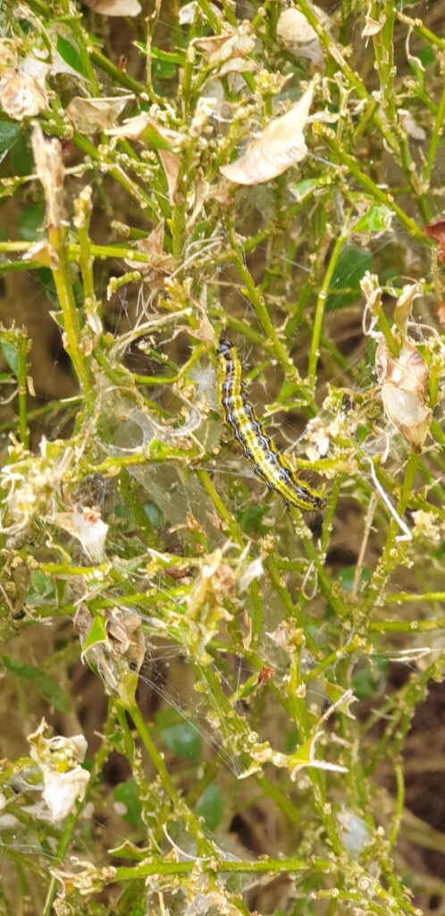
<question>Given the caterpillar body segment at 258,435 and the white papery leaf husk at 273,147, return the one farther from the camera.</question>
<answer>the caterpillar body segment</answer>
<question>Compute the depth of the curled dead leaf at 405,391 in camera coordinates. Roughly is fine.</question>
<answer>~23 centimetres</answer>
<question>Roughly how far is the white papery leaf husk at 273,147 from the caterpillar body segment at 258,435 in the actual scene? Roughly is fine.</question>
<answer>~6 centimetres</answer>
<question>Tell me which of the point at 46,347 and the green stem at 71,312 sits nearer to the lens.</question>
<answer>the green stem at 71,312</answer>
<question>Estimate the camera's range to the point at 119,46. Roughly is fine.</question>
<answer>~37 centimetres</answer>
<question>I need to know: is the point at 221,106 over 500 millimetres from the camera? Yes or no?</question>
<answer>no</answer>
